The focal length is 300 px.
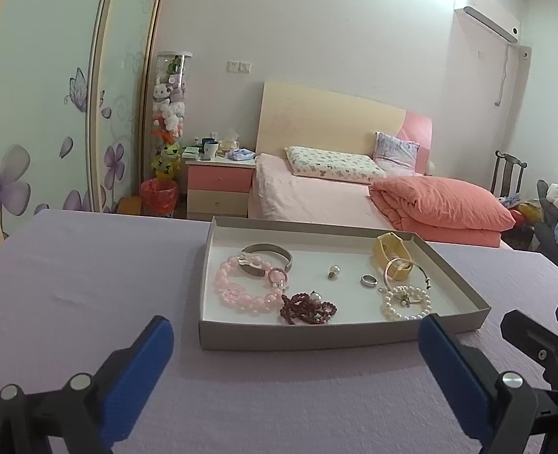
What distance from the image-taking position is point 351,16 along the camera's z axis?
1.877 meters

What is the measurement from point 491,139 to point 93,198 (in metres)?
3.507

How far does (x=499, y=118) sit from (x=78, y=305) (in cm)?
356.3

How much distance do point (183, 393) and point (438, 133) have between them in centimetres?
286.4

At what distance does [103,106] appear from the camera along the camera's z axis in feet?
4.175

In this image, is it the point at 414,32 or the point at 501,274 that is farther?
the point at 414,32

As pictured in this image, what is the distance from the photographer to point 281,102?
6.767 ft

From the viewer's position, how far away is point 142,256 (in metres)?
0.353

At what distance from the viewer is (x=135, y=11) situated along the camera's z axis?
130.5 centimetres

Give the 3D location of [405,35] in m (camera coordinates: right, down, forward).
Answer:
(1.036, -1.639, 1.974)

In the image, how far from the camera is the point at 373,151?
7.548ft

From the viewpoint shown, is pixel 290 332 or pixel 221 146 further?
pixel 221 146

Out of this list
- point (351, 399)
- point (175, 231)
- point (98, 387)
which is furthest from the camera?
point (175, 231)

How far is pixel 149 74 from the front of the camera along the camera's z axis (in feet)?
6.009

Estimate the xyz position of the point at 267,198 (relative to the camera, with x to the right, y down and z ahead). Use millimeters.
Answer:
(-61, -144, 1528)

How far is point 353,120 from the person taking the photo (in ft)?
7.165

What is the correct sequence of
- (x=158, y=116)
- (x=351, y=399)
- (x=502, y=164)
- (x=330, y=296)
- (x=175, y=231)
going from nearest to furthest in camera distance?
(x=351, y=399) < (x=330, y=296) < (x=175, y=231) < (x=158, y=116) < (x=502, y=164)

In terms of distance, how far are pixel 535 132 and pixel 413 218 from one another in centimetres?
229.4

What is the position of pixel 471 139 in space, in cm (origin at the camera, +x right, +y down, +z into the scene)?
(191.9, -90.3, 245.8)

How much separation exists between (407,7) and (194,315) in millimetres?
2784

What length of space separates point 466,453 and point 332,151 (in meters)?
2.169

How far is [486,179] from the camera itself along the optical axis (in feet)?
8.771
